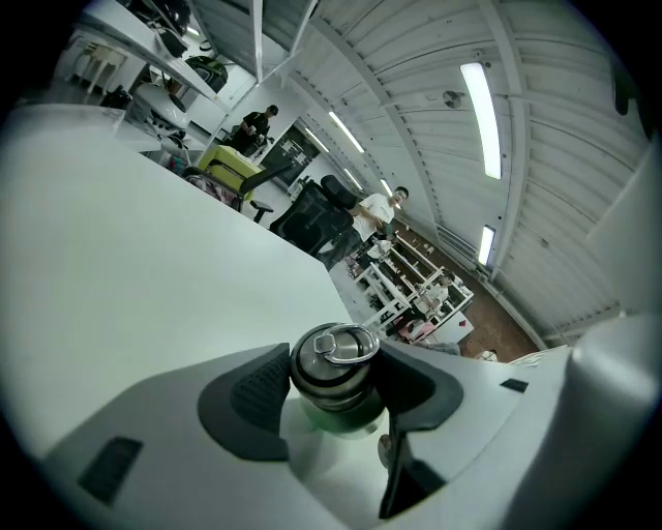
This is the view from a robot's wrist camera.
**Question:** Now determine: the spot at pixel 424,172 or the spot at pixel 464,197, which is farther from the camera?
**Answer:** the spot at pixel 424,172

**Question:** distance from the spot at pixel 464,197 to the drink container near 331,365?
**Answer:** 3.55m

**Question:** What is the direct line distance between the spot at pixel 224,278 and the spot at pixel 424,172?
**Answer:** 3.73m

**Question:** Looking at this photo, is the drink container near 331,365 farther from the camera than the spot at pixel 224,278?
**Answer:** nope

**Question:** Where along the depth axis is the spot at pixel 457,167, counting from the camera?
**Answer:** 1.86m

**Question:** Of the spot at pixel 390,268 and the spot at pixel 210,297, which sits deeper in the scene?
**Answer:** the spot at pixel 390,268

